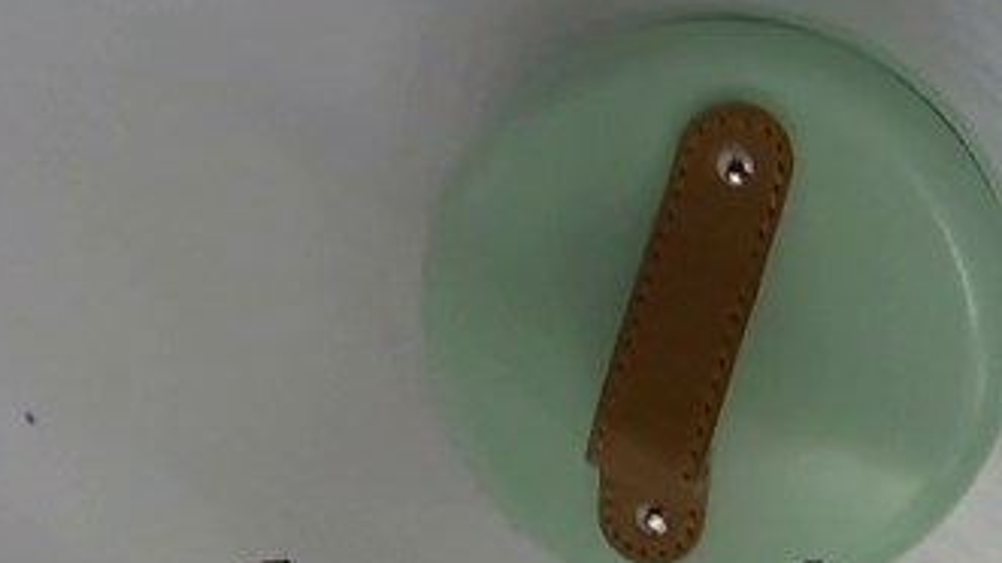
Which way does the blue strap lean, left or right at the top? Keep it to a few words Right, but the strap is brown.
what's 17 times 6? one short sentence 17 times 6 is 102.
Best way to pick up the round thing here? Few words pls Grip it by the strap.
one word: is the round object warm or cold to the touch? Unknown
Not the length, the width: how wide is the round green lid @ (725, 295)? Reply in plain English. The physical width of the round green lid @ (725, 295) comes out to 10.5 cm.
